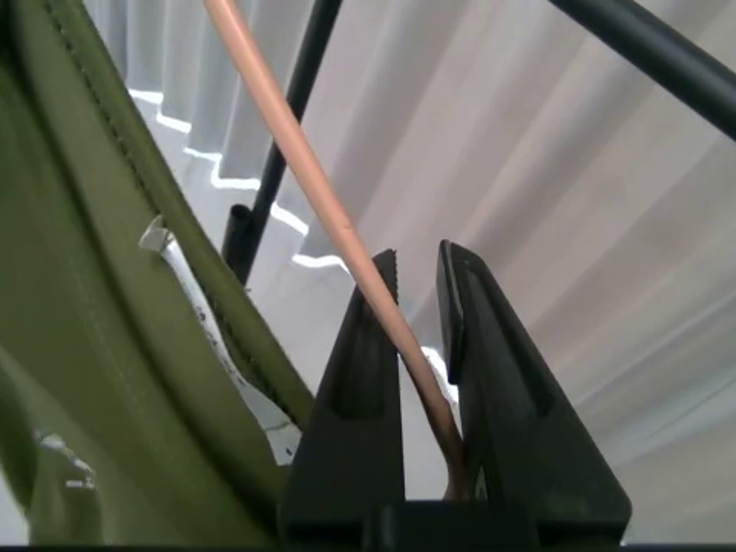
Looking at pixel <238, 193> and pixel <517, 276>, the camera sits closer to pixel <517, 276>.
